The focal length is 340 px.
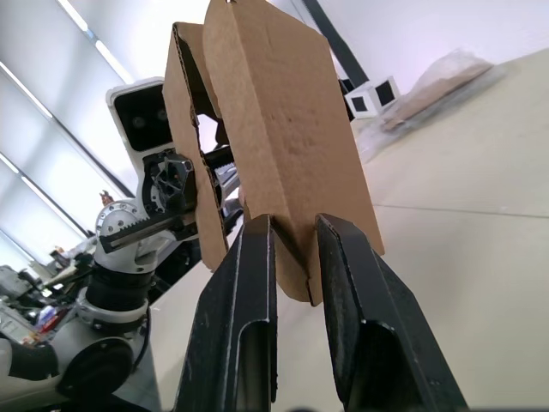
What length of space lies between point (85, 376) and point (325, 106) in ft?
1.050

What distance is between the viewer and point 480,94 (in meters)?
0.509

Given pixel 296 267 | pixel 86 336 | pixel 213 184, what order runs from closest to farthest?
pixel 296 267 → pixel 213 184 → pixel 86 336

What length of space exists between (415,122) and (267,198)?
21.17 inches

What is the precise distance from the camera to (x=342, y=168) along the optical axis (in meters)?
0.127

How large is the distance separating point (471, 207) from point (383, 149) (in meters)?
0.279

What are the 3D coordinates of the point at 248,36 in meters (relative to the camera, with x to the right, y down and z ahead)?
(-0.008, -0.052, 0.103)

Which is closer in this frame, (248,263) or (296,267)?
(248,263)

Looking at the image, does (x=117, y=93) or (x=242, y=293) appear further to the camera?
(x=117, y=93)

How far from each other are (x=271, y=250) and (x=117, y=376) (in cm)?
32.7

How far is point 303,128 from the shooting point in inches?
4.48

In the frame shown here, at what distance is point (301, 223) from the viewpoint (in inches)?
3.98

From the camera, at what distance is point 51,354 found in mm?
295

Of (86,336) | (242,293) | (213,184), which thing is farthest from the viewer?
(86,336)

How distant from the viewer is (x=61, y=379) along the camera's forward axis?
28.9 cm

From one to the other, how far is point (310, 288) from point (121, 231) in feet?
0.428

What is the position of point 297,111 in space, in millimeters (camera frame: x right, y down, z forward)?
(8, -31, 114)

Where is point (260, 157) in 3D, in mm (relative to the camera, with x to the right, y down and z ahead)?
(-5, -14, 105)

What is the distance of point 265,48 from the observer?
0.108m

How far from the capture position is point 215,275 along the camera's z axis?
0.069 meters

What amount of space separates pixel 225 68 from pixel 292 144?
34 mm

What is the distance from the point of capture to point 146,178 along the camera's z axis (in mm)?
218

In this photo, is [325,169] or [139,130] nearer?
[325,169]
